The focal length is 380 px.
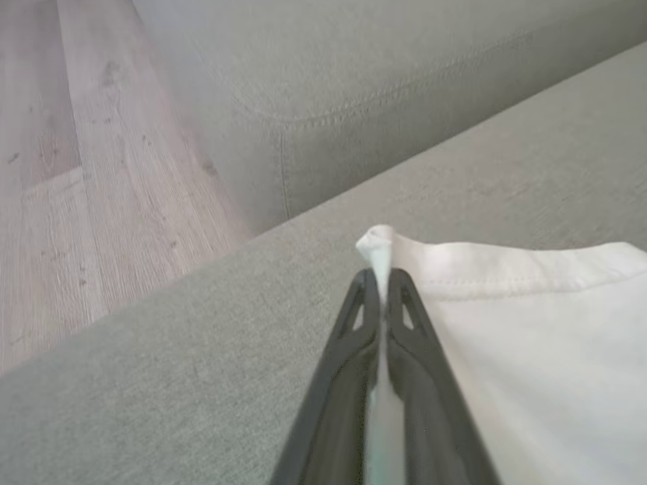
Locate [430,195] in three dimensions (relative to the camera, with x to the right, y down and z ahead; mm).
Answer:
(61, -27, 212)

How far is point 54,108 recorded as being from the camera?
1.071 m

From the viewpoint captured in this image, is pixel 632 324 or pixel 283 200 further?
pixel 283 200

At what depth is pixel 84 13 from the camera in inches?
56.66

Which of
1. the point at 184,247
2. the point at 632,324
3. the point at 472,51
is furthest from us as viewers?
the point at 184,247

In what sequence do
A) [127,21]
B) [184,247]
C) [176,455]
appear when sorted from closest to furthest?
[176,455]
[184,247]
[127,21]

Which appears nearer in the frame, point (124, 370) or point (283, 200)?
point (124, 370)

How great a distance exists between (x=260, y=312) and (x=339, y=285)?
0.039 metres

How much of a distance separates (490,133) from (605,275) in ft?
0.459

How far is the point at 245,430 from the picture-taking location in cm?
14.7

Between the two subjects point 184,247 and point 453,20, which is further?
point 184,247

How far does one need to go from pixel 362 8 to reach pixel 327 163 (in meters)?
0.170

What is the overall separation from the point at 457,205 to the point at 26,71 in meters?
1.486

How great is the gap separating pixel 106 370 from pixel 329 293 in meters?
0.108

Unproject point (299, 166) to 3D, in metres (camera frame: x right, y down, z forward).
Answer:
(-0.021, -0.068, 0.347)

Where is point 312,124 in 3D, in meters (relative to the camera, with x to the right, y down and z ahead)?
(-0.009, -0.102, 0.334)

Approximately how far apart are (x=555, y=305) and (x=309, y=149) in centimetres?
25.4

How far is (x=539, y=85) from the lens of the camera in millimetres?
378

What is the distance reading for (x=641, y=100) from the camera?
0.224m

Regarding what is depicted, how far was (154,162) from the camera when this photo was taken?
870mm

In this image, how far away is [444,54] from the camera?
346 millimetres

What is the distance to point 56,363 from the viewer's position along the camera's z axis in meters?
0.199

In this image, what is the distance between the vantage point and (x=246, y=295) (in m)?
0.194
